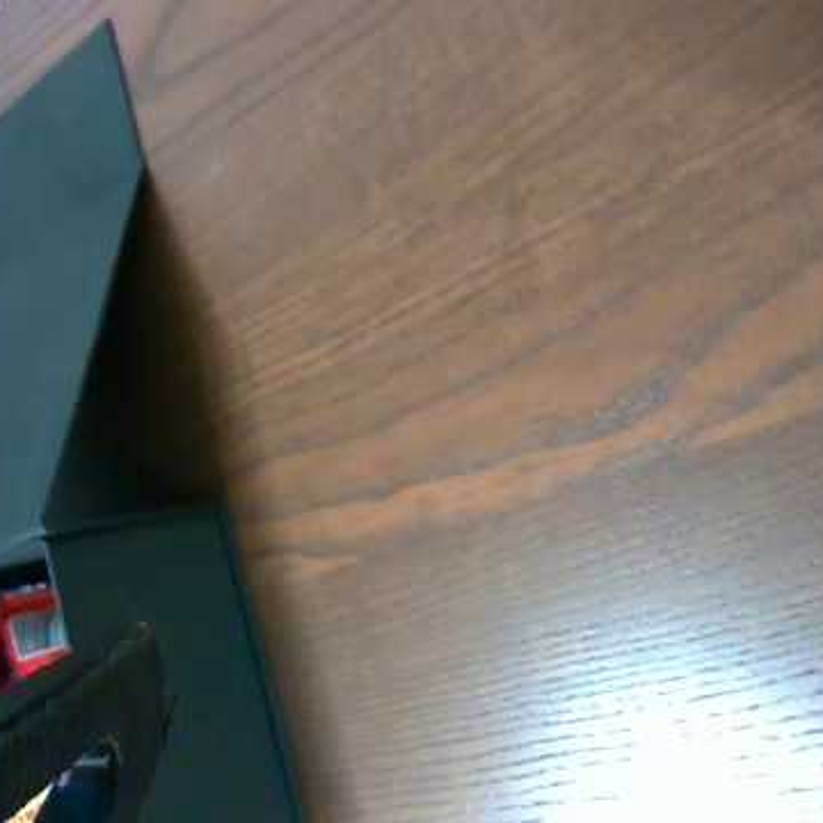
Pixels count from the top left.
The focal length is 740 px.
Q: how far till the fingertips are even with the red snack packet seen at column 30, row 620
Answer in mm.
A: 182 millimeters.
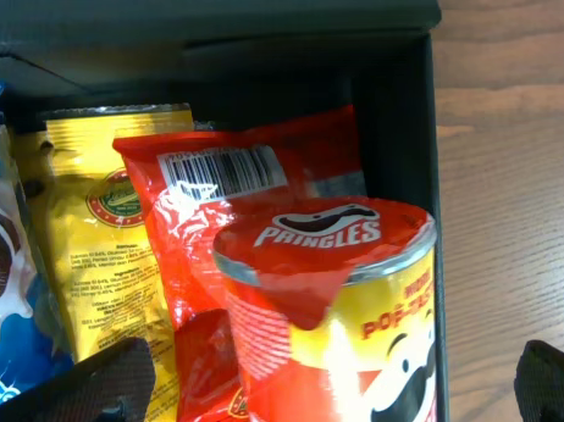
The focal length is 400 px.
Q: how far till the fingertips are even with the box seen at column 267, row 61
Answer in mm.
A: 82 millimeters.
